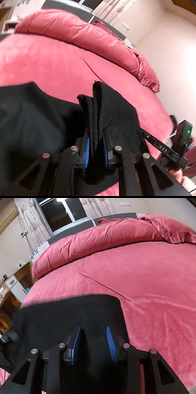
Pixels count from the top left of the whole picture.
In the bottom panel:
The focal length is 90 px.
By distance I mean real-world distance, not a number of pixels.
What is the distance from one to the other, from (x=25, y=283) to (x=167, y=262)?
2648 millimetres

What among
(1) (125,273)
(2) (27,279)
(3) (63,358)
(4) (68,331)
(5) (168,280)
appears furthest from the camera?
(2) (27,279)

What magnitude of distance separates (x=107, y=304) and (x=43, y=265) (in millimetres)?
660

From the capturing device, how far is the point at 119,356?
0.065m

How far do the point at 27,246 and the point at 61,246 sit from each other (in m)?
1.731

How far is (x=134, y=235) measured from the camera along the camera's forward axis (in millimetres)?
506

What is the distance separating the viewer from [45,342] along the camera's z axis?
0.168m

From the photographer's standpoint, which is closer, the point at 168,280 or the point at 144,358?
the point at 144,358

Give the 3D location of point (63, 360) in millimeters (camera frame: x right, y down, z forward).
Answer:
(-27, 52, 58)

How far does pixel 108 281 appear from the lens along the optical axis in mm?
290

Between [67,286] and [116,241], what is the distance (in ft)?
1.474

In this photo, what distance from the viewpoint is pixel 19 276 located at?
4.605 ft

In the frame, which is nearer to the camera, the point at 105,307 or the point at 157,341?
the point at 157,341

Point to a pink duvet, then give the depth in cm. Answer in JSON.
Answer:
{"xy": [93, 238], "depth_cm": 53.7}

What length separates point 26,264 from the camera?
62.38 inches

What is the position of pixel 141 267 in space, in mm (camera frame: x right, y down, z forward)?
(158, -105, 297)

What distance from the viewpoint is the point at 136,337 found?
0.146 meters

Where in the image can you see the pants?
(71, 312)

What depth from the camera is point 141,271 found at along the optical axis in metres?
0.280
